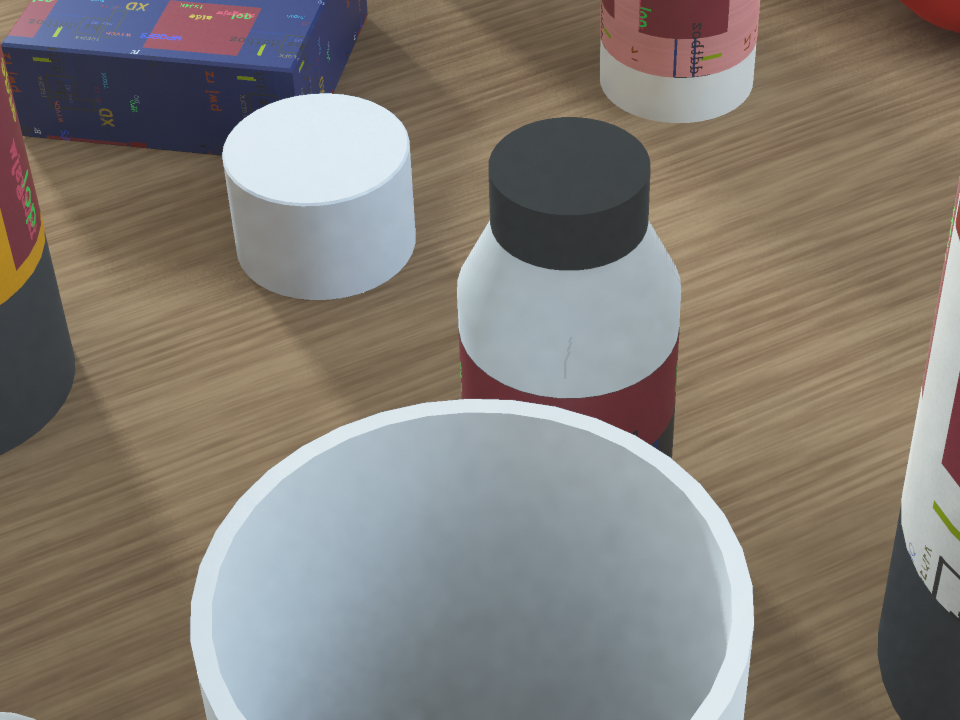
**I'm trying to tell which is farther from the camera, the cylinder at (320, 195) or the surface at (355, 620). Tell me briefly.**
The cylinder at (320, 195).

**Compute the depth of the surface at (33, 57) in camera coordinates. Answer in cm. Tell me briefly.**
50 centimetres from the camera.

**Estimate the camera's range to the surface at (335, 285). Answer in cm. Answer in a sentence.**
Its depth is about 47 centimetres.

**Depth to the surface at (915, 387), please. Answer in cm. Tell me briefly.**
Somewhere near 44 centimetres.

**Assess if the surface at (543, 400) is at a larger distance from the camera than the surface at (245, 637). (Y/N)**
Y

